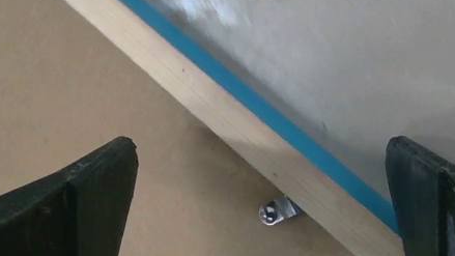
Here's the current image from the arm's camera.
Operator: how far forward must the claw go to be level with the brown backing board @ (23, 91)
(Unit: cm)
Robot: Something like 5.2 cm.
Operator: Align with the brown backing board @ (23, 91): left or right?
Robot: I'd say left.
